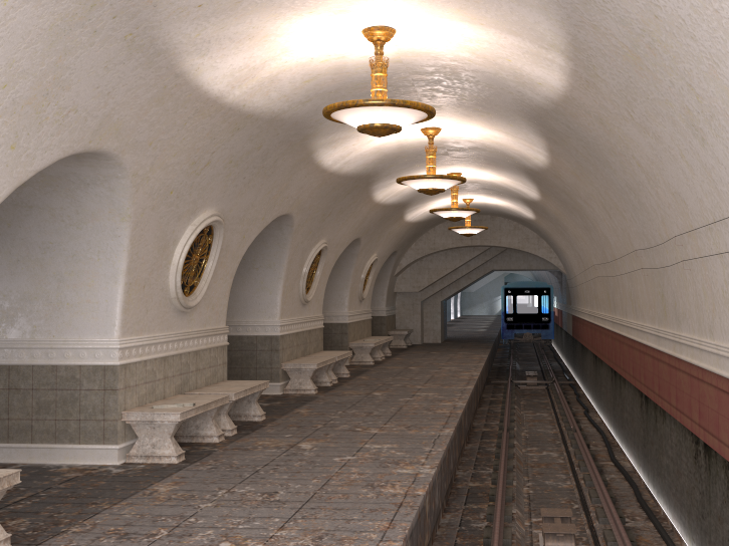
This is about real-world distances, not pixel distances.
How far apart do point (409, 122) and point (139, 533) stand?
3994mm

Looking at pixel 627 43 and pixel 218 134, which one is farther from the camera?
pixel 218 134

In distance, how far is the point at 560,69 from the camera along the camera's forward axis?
7480 mm

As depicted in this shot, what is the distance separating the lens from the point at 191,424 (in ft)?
33.6

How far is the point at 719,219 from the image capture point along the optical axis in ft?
21.0

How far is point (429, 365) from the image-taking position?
66.5 feet

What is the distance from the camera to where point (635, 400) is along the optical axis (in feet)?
44.1

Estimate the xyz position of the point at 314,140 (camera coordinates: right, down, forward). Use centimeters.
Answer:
(-63, -170, 1139)

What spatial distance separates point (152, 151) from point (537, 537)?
6.02 metres

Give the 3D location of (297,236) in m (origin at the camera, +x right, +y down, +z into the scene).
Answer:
(-1.08, -0.60, 14.60)

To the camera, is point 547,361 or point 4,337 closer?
point 4,337

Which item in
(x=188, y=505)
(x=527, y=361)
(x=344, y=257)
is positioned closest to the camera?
(x=188, y=505)

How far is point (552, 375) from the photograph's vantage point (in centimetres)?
2684

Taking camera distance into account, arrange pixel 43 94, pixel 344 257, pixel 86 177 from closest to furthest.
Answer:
pixel 43 94, pixel 86 177, pixel 344 257

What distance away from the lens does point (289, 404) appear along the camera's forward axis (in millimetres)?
13444

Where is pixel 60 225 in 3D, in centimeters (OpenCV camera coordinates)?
(-292, -46, 877)

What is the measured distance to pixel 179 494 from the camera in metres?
7.56

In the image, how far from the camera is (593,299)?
745 inches

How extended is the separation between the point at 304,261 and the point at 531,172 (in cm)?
428

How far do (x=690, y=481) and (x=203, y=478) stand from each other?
495 centimetres

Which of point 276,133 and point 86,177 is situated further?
point 276,133

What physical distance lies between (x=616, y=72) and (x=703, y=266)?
201 centimetres

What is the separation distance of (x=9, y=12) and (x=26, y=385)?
15.7 feet
